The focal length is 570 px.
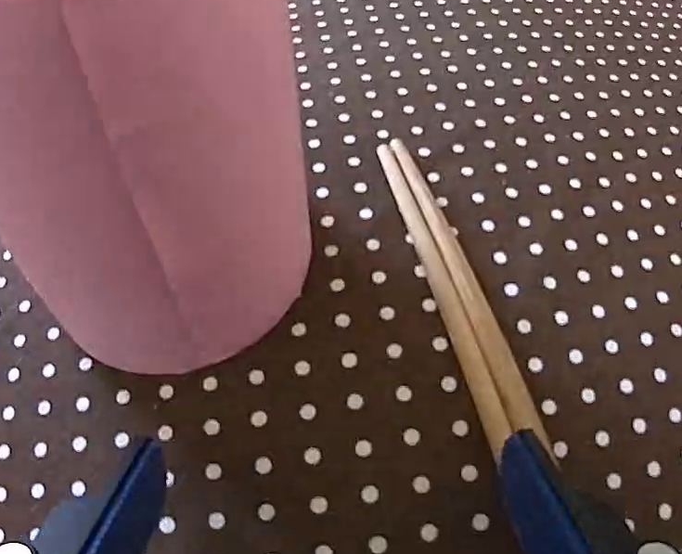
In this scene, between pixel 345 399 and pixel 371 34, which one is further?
pixel 371 34

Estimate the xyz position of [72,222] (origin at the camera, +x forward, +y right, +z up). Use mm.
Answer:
(105, -54, 11)

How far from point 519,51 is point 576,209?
4.06 inches

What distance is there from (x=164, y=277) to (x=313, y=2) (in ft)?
0.70

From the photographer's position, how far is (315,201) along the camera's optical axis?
196 millimetres

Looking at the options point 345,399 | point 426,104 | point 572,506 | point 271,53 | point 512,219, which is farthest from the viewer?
point 426,104

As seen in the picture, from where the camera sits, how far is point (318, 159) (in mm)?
208

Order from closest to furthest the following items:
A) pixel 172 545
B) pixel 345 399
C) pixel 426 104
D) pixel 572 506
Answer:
pixel 572 506 → pixel 172 545 → pixel 345 399 → pixel 426 104

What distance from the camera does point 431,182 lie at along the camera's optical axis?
19.9 centimetres

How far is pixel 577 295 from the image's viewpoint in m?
0.17

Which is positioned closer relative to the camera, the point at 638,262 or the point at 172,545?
the point at 172,545

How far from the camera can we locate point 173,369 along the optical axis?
0.16 metres

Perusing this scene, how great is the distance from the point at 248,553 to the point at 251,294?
0.07 metres

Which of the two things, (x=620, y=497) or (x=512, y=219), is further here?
(x=512, y=219)

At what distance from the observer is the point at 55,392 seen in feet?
0.51

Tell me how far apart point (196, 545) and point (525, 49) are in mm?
250

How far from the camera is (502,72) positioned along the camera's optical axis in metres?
0.24

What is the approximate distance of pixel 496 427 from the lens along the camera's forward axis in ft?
0.48

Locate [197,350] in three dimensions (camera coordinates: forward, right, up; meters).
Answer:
(0.153, -0.040, -0.020)

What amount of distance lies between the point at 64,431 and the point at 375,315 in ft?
0.33

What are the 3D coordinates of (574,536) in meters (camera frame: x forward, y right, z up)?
(0.079, 0.038, -0.041)

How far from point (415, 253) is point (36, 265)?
113 mm

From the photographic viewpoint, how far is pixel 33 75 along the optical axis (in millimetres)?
78
